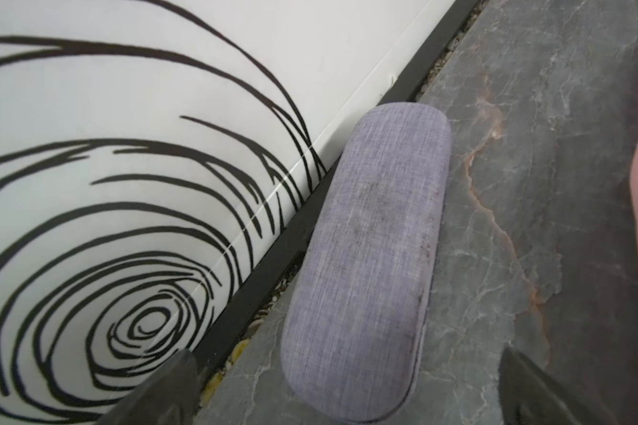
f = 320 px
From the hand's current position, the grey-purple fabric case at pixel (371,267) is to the right.
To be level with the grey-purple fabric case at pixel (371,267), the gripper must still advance 0.054 m.
